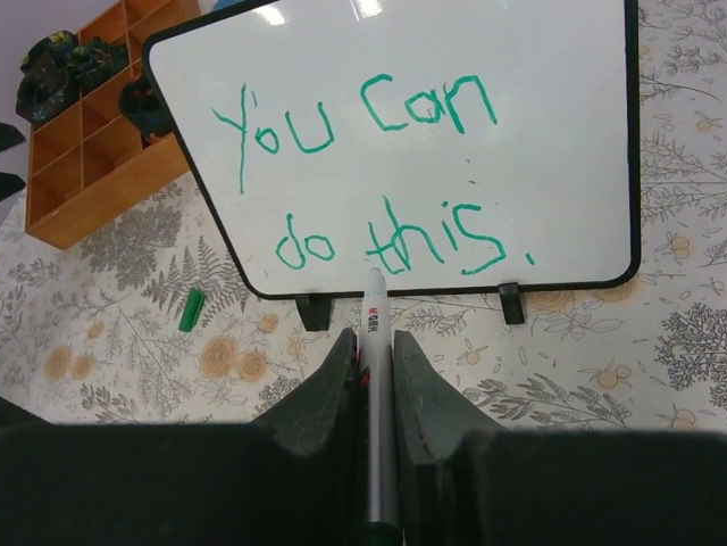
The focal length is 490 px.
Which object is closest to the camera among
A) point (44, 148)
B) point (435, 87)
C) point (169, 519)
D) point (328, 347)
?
point (169, 519)

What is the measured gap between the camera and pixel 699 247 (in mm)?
316

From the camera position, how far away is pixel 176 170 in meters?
0.564

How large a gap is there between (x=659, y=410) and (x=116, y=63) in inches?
27.55

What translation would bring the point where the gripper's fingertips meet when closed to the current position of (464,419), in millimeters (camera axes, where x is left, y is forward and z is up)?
(-11, -71, -3)

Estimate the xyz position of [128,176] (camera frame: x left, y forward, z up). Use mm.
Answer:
(259, 553, 106)

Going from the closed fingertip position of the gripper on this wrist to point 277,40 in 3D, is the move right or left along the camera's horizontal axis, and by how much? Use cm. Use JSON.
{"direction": "left", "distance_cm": 5.6}

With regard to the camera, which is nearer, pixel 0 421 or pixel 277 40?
pixel 277 40

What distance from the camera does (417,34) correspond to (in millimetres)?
264

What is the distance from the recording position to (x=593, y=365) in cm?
31.5

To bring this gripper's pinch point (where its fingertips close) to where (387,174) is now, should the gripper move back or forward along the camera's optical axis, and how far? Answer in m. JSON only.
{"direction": "forward", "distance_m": 0.167}

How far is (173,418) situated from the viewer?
0.439 m

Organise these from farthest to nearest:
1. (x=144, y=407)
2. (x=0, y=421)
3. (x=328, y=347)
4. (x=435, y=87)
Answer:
(x=0, y=421) → (x=144, y=407) → (x=328, y=347) → (x=435, y=87)

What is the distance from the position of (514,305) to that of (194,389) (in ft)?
0.947

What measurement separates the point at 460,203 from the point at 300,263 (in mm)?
140

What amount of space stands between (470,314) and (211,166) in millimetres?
220

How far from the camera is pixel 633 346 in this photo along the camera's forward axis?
1.015 ft

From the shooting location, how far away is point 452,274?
1.114ft

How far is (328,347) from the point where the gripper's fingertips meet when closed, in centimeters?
25.9

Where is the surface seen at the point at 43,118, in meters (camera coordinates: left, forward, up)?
(0.417, 0.653, 0.201)

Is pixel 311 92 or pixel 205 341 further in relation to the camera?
pixel 205 341

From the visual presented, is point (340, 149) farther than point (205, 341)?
No

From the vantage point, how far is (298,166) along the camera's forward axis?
13.30 inches

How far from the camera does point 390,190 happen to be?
0.322 meters

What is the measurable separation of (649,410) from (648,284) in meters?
0.083

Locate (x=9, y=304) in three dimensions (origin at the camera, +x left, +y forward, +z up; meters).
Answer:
(0.432, 0.611, -0.038)

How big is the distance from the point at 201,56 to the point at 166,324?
269 mm
